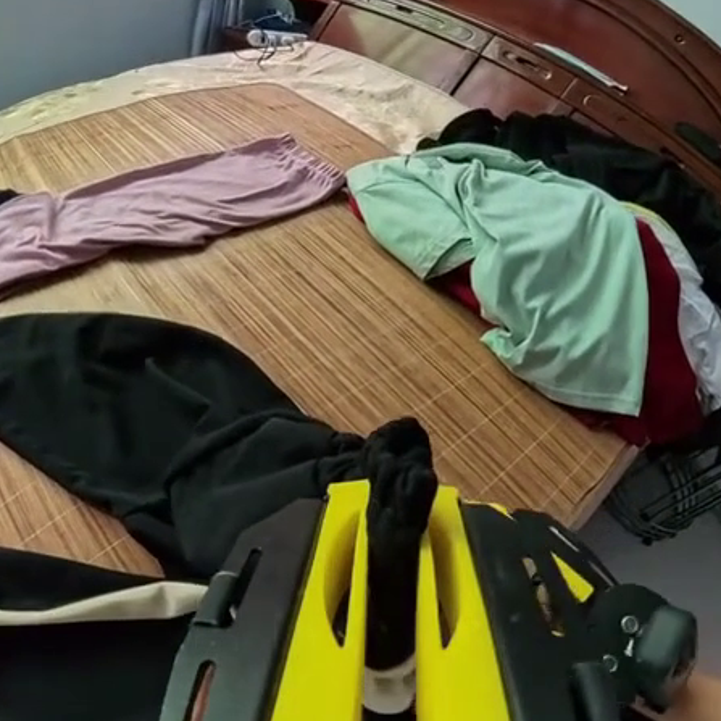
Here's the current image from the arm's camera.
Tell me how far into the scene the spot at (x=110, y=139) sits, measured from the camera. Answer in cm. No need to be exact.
~101 centimetres
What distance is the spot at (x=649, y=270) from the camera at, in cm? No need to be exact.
~69 centimetres
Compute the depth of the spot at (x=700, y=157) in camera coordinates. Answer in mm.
~1044 millimetres
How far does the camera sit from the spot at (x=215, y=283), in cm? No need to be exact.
~72 centimetres
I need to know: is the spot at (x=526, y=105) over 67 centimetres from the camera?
Yes
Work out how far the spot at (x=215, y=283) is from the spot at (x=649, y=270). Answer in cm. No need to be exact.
~71 centimetres
